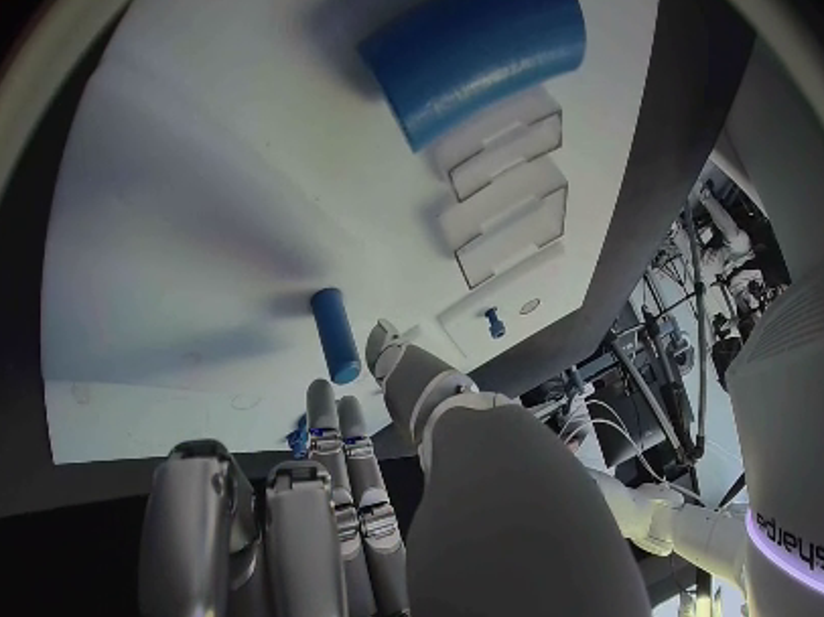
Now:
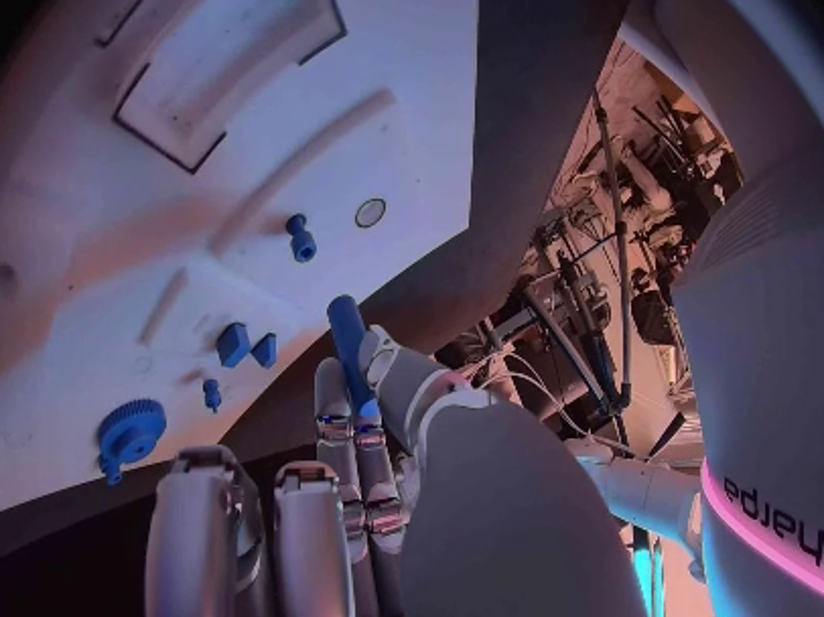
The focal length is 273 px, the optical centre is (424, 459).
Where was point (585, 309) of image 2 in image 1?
[665, 360]
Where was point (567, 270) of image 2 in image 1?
[651, 325]
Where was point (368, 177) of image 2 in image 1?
[534, 284]
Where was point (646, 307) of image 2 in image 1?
[727, 355]
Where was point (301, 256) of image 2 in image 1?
[495, 336]
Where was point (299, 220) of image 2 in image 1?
[494, 311]
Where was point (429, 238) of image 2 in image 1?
[554, 314]
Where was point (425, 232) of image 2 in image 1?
[553, 311]
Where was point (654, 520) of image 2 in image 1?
[714, 562]
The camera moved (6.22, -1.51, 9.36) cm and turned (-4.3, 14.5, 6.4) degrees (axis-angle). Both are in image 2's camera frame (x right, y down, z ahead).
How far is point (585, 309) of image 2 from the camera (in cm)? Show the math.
Match in image 1: (665, 360)
Lens distortion: too large to triangulate
Depth ~ 57.0 cm
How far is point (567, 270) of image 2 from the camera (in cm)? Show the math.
Match in image 1: (651, 325)
Lens distortion: too large to triangulate
Depth ~ 57.8 cm
